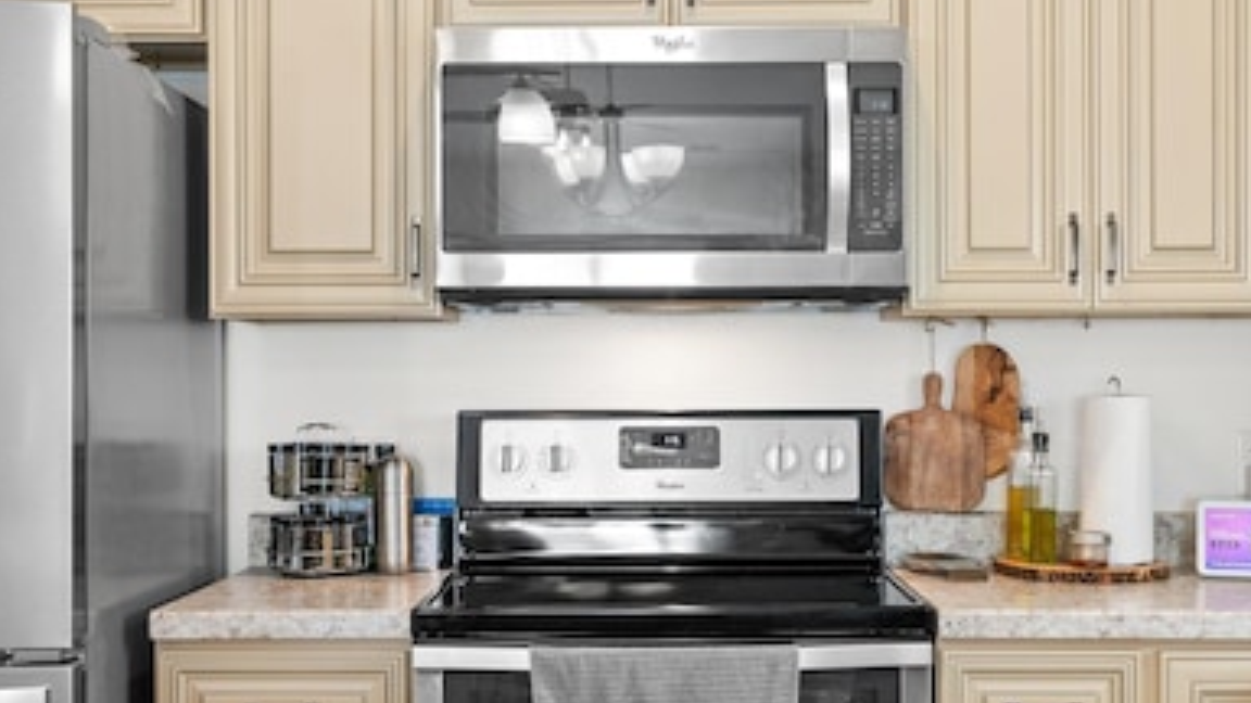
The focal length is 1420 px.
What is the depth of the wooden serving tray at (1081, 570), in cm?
254.3
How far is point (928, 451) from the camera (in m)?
2.79
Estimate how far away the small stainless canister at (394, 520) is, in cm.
270.1
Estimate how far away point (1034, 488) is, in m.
2.70
